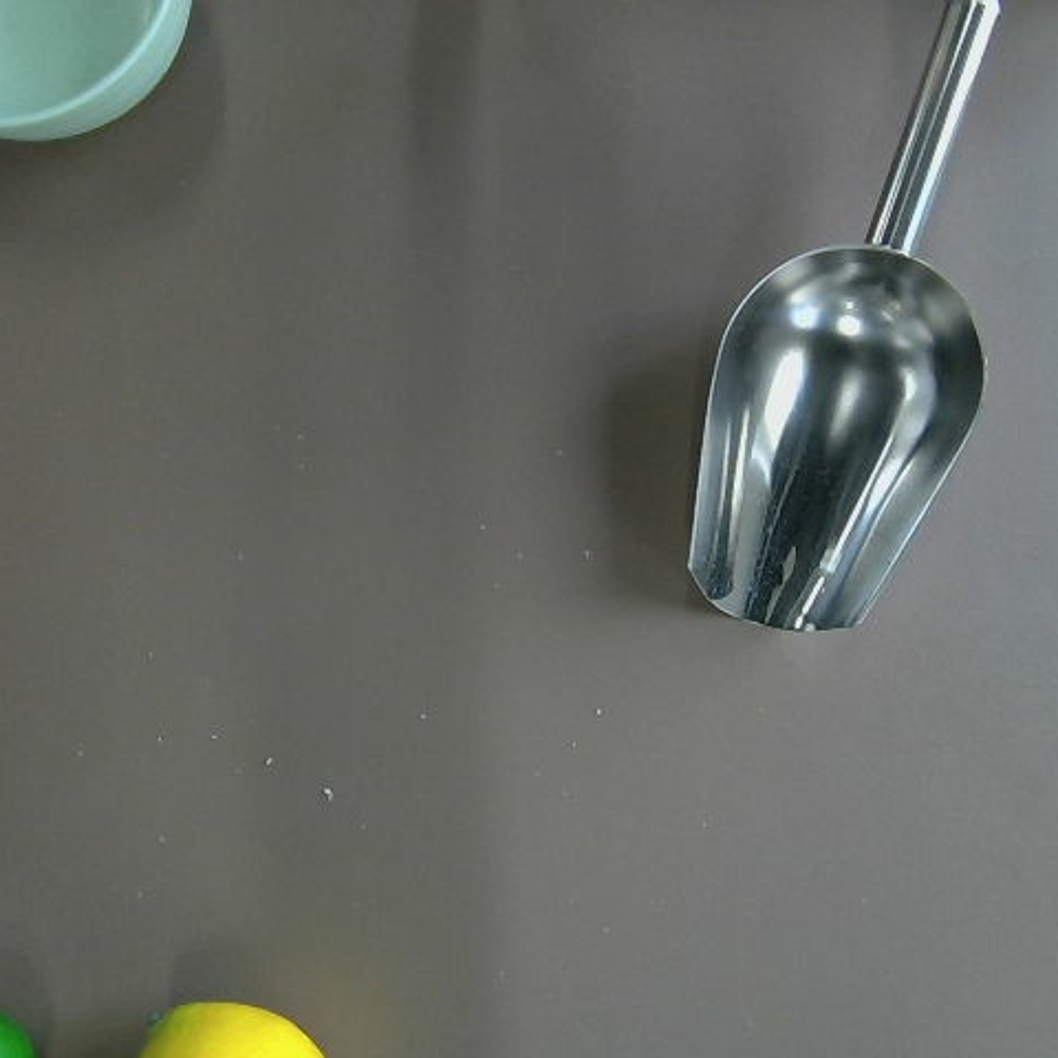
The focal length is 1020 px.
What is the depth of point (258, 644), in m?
0.412
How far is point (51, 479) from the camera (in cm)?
41.5
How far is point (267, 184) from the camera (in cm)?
41.7
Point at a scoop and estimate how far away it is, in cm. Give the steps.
Position in the image: (834, 428)
Opposite edges: (760, 282), (978, 337)
Size in pixels = sqrt((978 - 760)^2 + (337 - 282)^2) = 225 px
Physical size: about 8.0 cm
Distance from the camera = focal length * physical size / size in pixels = 1020 * 8.0 / 225 = 36.3 cm
